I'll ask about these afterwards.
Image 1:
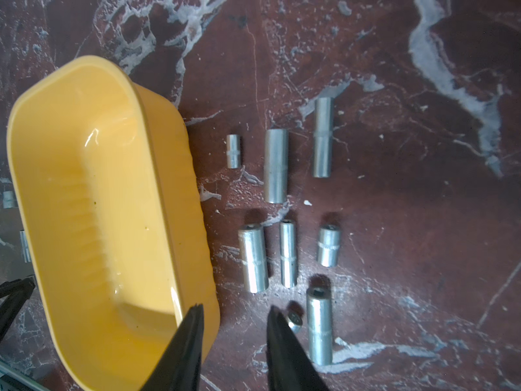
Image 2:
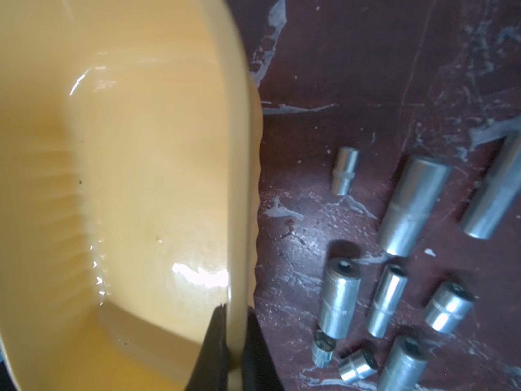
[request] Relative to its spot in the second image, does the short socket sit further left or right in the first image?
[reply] Left
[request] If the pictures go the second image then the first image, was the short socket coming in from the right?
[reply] Yes
